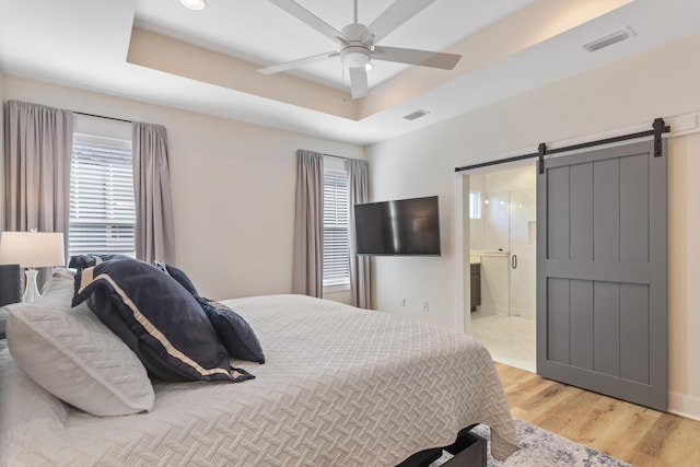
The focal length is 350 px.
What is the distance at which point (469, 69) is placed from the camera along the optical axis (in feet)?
9.67

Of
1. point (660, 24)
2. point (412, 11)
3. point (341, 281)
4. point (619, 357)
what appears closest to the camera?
point (412, 11)

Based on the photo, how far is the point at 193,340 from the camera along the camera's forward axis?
48.5 inches

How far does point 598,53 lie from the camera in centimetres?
267

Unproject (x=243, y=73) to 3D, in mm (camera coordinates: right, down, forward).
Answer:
(-1013, -1517, 3328)

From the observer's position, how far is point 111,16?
2.24 metres

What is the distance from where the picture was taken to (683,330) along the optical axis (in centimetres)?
254

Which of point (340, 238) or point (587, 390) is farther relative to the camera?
point (340, 238)

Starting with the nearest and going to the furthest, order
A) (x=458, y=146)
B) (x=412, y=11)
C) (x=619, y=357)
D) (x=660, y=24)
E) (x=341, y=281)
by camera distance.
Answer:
1. (x=412, y=11)
2. (x=660, y=24)
3. (x=619, y=357)
4. (x=458, y=146)
5. (x=341, y=281)

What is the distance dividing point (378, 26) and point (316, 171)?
9.14 feet

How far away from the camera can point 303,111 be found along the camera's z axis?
380 centimetres

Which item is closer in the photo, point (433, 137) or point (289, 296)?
point (289, 296)

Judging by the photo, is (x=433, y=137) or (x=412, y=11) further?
(x=433, y=137)

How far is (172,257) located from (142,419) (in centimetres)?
284

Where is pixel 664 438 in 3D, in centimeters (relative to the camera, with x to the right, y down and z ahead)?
(202, 131, 225)

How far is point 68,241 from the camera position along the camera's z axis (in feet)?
10.2

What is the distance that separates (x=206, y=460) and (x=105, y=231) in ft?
10.4

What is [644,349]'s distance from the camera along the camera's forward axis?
267 centimetres

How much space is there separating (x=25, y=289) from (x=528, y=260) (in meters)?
6.21

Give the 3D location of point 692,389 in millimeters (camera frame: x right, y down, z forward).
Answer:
(2431, 1109, 2484)

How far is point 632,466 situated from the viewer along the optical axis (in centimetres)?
196

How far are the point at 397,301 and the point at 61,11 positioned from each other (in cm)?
430

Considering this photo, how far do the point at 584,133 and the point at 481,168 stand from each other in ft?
3.30
